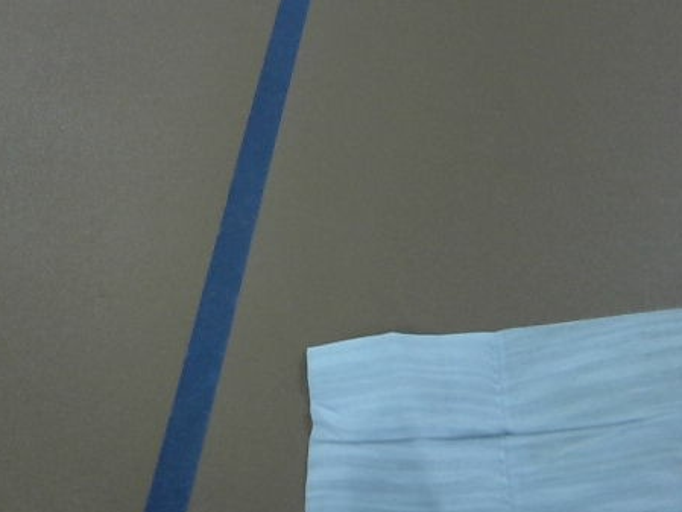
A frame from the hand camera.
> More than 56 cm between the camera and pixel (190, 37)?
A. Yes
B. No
B
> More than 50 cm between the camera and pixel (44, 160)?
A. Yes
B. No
B
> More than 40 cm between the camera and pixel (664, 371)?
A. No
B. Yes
A
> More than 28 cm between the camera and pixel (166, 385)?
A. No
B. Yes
A
